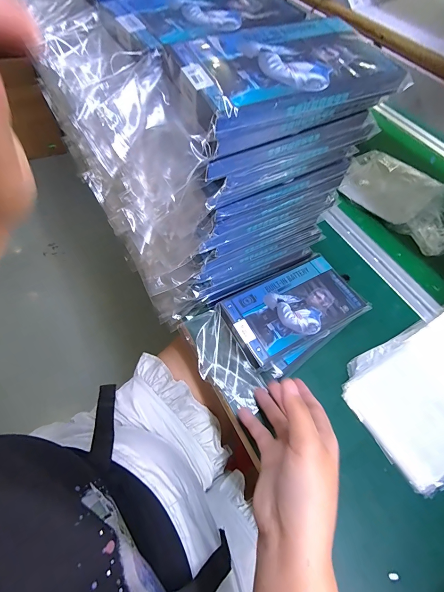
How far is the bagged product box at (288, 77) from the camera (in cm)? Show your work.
Endpoints: (182, 95), (389, 57)
Physical size ~ 16.1 cm
Size in the image = sqrt((389 - 182)**2 + (95 - 57)**2) = 210 px
Focal length ~ 290 px
Depth = focal length * physical size / size in the image = 290 * 16.1 / 210 = 22.2 cm
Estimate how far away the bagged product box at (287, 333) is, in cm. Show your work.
Endpoints: (204, 379), (331, 265)
Physical size ~ 21.6 cm
Size in the image = sqrt((331 - 204)**2 + (379 - 265)**2) = 171 px
Depth = focal length * physical size / size in the image = 290 * 21.6 / 171 = 36.6 cm
